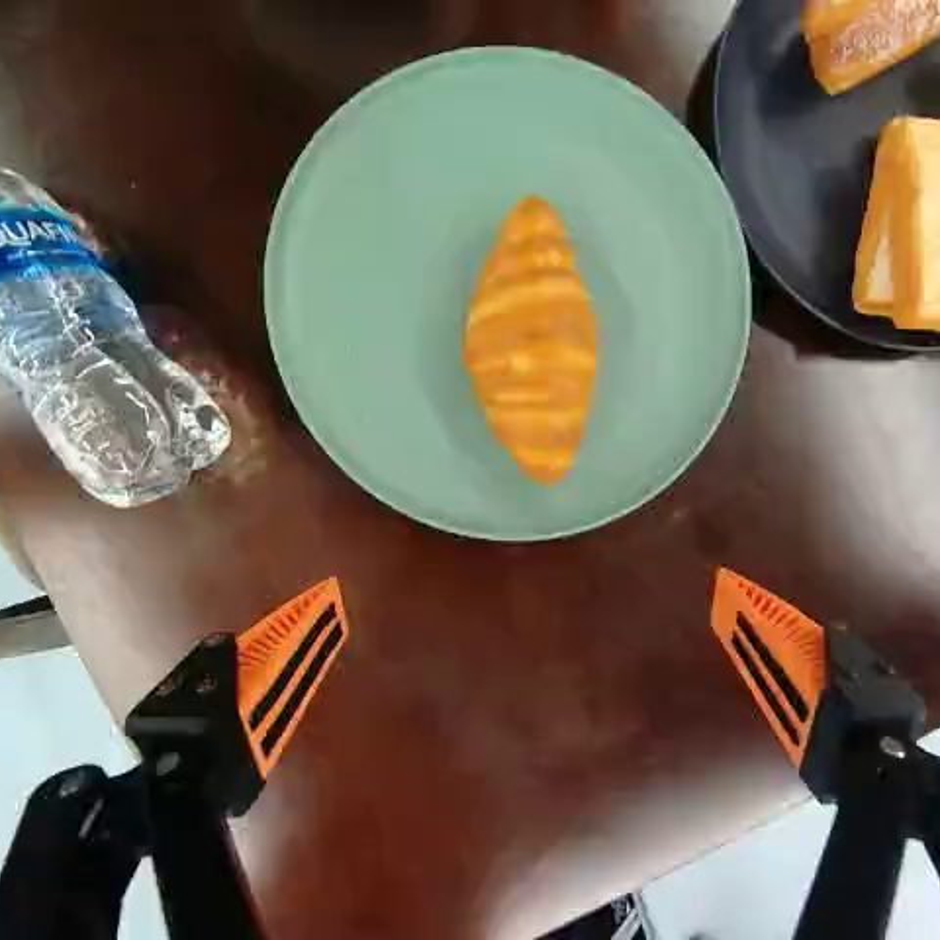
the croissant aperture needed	2.6 inches
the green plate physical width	10.1 inches
